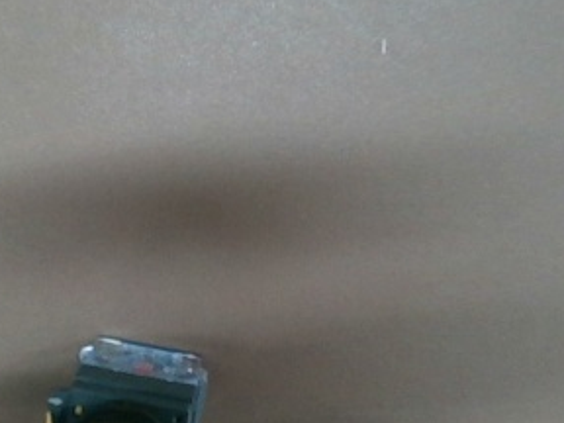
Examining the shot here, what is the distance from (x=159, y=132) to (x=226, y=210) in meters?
0.03

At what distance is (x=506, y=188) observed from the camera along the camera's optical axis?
0.23 m

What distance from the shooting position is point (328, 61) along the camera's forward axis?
0.22 metres

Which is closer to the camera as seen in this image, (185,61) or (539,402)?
(185,61)

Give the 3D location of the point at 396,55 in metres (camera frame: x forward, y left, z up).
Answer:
(0.219, -0.032, 0.044)

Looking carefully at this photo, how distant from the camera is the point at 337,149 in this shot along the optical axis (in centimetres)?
22.1

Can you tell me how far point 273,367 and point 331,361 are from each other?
0.058 ft

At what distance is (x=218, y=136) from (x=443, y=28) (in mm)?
70

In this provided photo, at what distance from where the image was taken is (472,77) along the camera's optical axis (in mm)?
221

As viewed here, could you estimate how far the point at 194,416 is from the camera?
0.20m

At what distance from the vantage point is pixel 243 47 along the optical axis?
8.49 inches

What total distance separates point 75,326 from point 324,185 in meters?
0.09

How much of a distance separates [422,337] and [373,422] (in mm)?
30

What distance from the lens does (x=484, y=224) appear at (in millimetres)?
227

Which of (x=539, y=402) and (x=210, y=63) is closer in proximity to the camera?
(x=210, y=63)

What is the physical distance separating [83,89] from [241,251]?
66 mm

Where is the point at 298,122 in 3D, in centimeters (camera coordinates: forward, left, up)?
(22.0, -0.4, 2.6)

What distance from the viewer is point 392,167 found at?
0.22 metres

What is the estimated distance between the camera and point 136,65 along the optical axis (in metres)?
0.21

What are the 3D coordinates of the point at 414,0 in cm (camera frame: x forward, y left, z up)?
(21.7, -3.6, 5.9)
